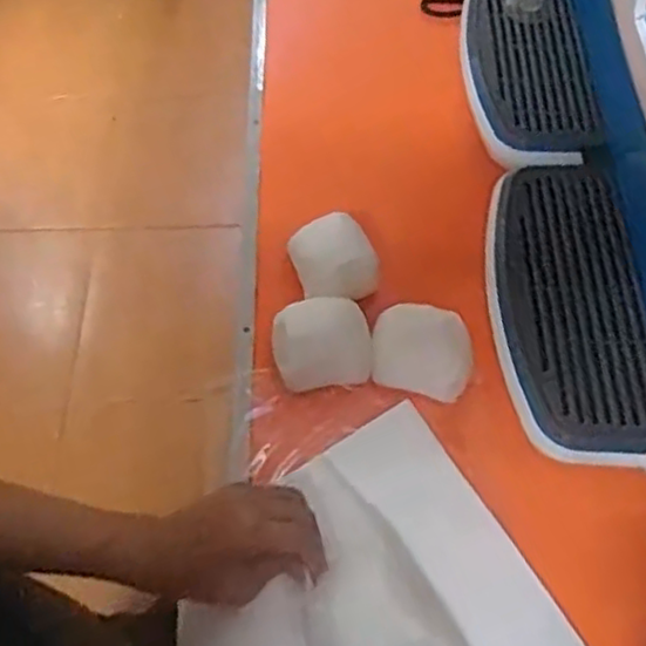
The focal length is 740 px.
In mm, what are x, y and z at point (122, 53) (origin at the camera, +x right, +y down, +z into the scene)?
(-551, -742, 1922)

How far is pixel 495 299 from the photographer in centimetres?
63.1

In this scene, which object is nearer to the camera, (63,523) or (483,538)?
(63,523)

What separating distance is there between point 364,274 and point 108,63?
1.558m

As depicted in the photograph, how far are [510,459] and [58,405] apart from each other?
1.182 metres

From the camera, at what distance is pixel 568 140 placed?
692mm

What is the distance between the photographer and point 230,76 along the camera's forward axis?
182.7cm

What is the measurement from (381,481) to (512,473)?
0.365 feet

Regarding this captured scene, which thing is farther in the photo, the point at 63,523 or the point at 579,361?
the point at 579,361

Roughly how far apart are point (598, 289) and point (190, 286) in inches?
45.00

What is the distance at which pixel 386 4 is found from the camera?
927 millimetres

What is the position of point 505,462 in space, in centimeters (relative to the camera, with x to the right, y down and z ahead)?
(15.2, 10.9, 66.3)

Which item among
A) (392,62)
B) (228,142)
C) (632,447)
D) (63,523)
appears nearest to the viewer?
(63,523)

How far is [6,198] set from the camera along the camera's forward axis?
5.820 ft

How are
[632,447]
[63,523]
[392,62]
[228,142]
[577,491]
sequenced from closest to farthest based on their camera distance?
1. [63,523]
2. [632,447]
3. [577,491]
4. [392,62]
5. [228,142]

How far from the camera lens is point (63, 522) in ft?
1.705

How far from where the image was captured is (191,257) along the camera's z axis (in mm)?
1675

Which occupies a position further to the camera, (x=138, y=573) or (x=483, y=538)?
(x=483, y=538)

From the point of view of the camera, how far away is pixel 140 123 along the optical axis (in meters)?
1.896

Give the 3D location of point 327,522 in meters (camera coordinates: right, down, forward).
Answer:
(0.003, 0.147, 0.621)

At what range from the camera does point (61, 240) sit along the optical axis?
1.729 meters

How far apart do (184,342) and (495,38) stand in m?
1.028

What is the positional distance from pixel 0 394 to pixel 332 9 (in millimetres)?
1110
